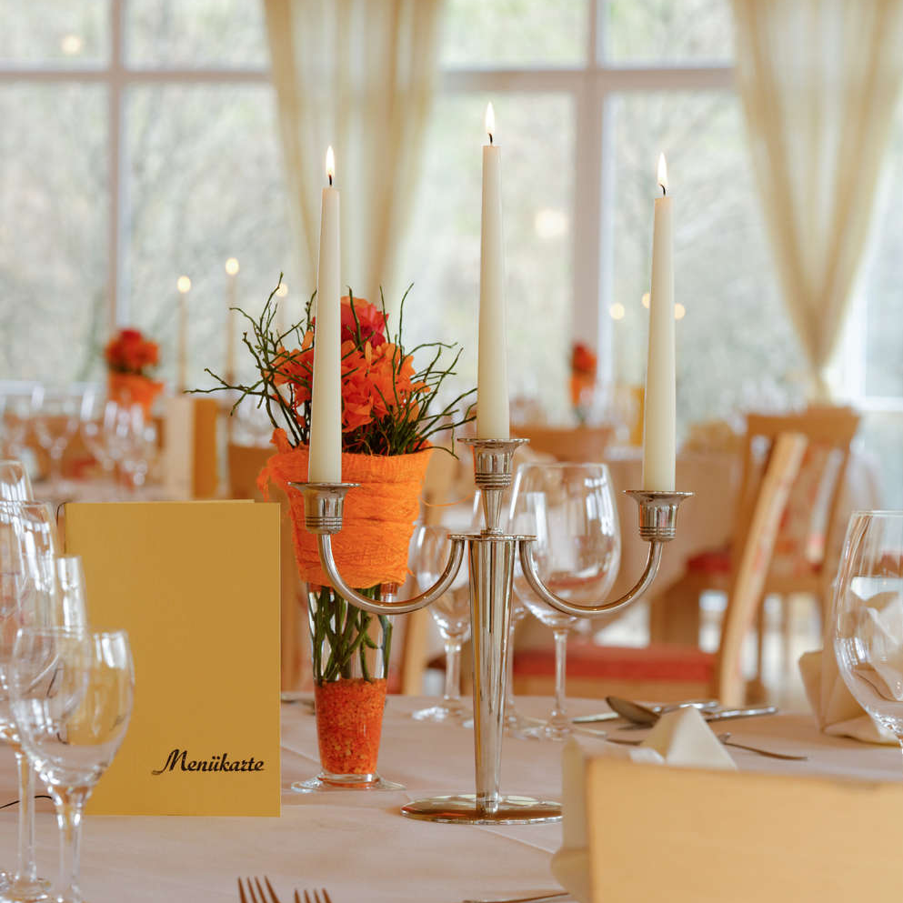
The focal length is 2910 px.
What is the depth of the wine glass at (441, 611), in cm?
234.4
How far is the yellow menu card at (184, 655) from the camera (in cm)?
197.3
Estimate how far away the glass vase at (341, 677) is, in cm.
207.8
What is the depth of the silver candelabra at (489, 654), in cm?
199.1
